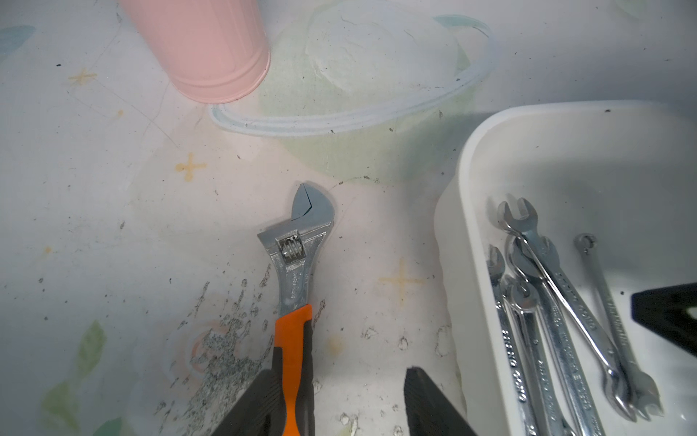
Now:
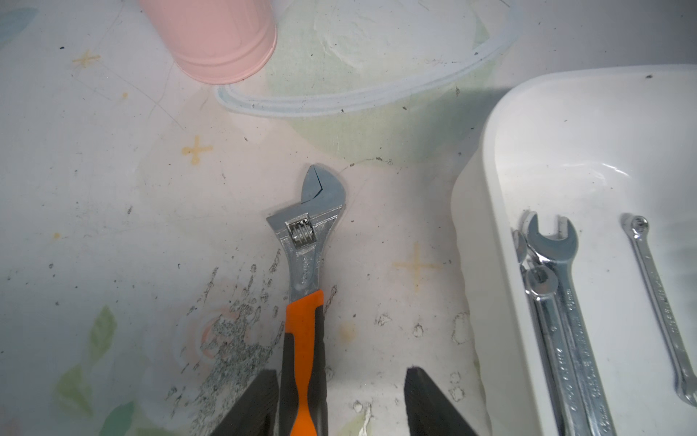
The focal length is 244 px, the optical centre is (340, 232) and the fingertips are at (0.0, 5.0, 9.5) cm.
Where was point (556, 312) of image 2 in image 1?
[539, 326]
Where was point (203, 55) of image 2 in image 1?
[198, 76]
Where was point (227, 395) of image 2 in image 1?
[216, 410]
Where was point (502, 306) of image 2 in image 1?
[477, 318]
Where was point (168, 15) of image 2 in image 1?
[165, 41]
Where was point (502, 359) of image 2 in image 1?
[481, 371]
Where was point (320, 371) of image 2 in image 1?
[308, 384]
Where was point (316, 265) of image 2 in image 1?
[305, 280]
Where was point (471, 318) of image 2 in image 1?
[453, 330]
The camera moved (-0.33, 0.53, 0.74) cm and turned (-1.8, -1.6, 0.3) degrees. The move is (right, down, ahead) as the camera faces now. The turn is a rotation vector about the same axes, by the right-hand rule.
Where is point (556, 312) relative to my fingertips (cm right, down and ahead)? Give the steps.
In image 1: (539, 326)
Lens distortion: small
Corrected for the turn = (539, 326) rotated by (1.8, 1.6, -0.3) degrees = (549, 318)
Shift in x = 549 - 556 = -7 px, too small to triangulate
Depth by eye ≈ 15.8 cm
Right of the camera ≈ 14.0 cm
Down from the camera ≈ 4.8 cm
Offset = (right, down, depth) - fingertips = (14.0, 4.8, 15.8) - (0.0, 5.0, 9.5) = (14.0, -0.2, 6.3) cm
Between the fingers? no
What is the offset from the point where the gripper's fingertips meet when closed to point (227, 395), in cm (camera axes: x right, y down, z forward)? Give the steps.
In image 1: (216, 410)
Lens distortion: small
Corrected for the turn = (216, 410) rotated by (1.8, 1.6, -0.3) degrees = (228, 397)
Shift in y = 397 - 395 = 2 px, too small to triangulate
Depth by eye ≈ 15.1 cm
Right of the camera ≈ -7.0 cm
Down from the camera ≈ 9.4 cm
Offset = (right, down, depth) - fingertips = (-7.0, 9.4, 15.1) - (0.0, 5.0, 9.5) = (-7.0, 4.4, 5.6) cm
Between the fingers? no
